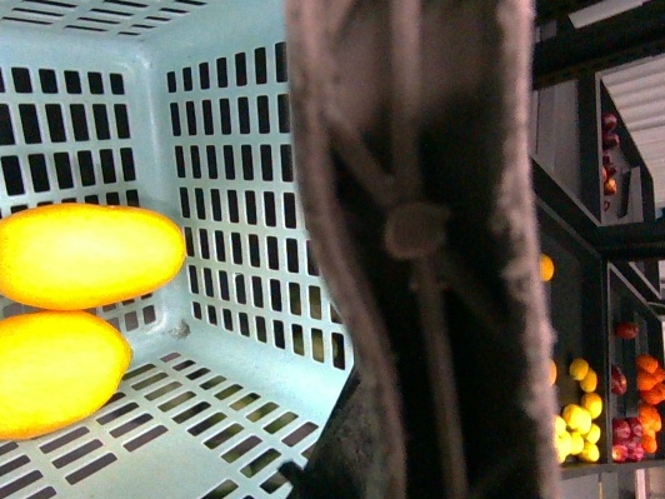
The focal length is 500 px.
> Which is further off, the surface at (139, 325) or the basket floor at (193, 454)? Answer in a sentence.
Comparing the surface at (139, 325) with the basket floor at (193, 454), the object at greater depth is the surface at (139, 325).
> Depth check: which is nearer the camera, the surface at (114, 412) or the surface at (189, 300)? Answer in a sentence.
Of the surface at (114, 412) and the surface at (189, 300), the one in front from the camera's view is the surface at (114, 412).
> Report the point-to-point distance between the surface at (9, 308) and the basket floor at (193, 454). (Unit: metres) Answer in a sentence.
Going straight from the surface at (9, 308) to the basket floor at (193, 454) covers 0.132 metres.
